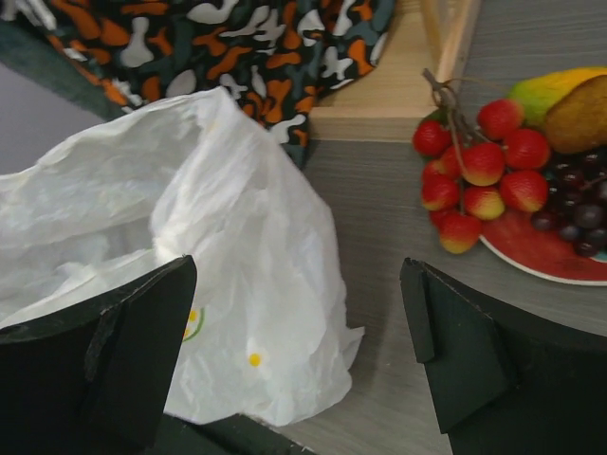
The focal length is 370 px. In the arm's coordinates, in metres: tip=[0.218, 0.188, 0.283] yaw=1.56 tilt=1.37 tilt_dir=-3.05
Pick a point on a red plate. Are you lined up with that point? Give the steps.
Red plate: at (538, 253)
Going straight down, the gripper lands at: (423, 358)
Error right in the image ≈ 0.118 m
Error up in the image ≈ 0.081 m
Image right, in the arm's axes = (cos(yaw), sin(yaw)) = (cos(1.56), sin(1.56)) = (0.011, 1.000)
Image up, in the arm's axes = (-sin(yaw), cos(yaw)) = (-1.000, 0.011)
Move = error right × image right + error up × image up = 0.118 × (0.011, 1.000) + 0.081 × (-1.000, 0.011) = (-0.080, 0.119) m
Target = tip + move = (0.218, 0.188) + (-0.080, 0.119) = (0.138, 0.307) m
Length of the move = √((-0.080)² + 0.119²) = 0.143 m
Lined up (within 0.02 m)? 0.143 ≥ 0.02, so no
